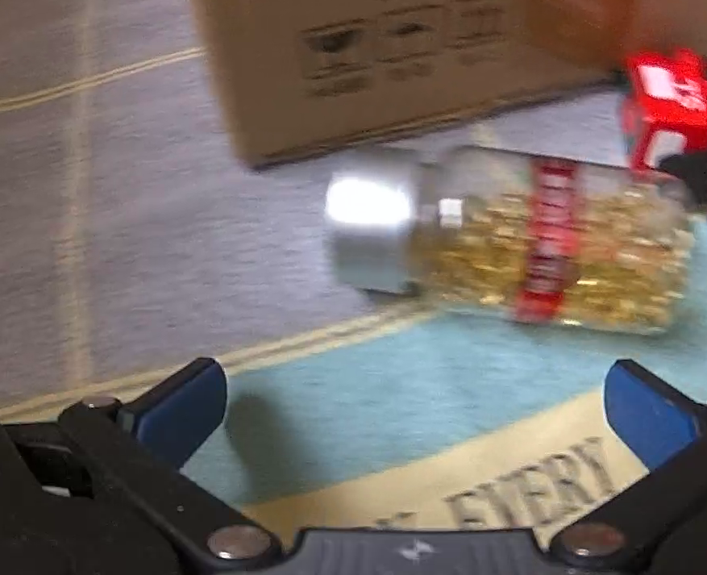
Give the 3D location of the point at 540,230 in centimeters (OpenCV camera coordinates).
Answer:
(4.5, -1.3, 13.9)

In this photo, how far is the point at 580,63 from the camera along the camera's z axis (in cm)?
20.2

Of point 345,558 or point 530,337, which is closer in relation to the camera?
point 345,558

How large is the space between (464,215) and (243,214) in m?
0.083

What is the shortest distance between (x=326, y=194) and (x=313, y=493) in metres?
0.097

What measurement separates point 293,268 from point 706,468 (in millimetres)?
135

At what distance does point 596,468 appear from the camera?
145 millimetres

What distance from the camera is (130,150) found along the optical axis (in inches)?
8.43

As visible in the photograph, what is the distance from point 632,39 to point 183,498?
21.7 cm

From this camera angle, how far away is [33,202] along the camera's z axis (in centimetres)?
20.2

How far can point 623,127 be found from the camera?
20.6cm

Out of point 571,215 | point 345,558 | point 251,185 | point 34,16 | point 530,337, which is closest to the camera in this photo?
point 345,558

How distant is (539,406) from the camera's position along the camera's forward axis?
0.156 meters

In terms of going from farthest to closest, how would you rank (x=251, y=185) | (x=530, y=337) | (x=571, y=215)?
(x=251, y=185), (x=530, y=337), (x=571, y=215)

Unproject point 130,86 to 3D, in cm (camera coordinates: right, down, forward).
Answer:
(-9.7, -8.3, 23.4)

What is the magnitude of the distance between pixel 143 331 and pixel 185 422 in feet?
0.199

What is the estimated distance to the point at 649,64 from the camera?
18.9 cm

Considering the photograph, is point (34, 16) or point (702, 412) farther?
point (34, 16)

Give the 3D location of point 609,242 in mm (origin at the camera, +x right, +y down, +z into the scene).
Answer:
(61, -10, 135)

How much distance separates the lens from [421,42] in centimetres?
17.7

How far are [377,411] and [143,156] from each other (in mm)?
129

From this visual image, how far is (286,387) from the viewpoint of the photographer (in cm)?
16.4
